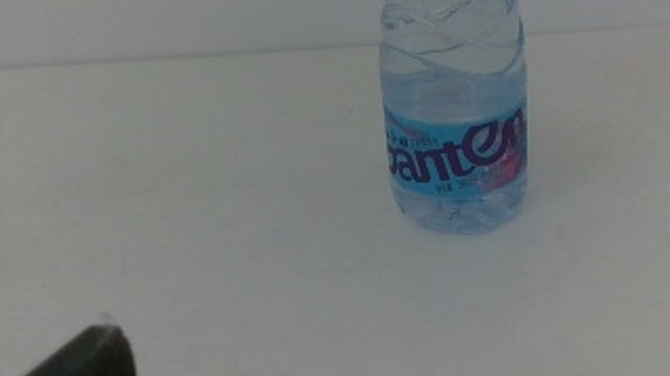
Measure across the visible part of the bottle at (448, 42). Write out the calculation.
Real size ≈ 6.0 cm
Opposite edges: (381, 46), (522, 38)
Size in pixels = √((522 − 381)² + (46 − 38)²) = 141 px
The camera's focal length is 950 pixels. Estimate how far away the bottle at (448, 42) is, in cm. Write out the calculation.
Distance from the camera = focal length × real size / size in pixels = 950 × 6.0 / 141 = 40.4 cm
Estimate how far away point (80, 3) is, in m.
0.642
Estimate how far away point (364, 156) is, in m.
0.513
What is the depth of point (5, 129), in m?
0.577
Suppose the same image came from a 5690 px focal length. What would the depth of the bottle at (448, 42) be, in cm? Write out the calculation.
Distance from the camera = focal length × real size / size in pixels = 5690 × 6.0 / 141 = 242.1 cm
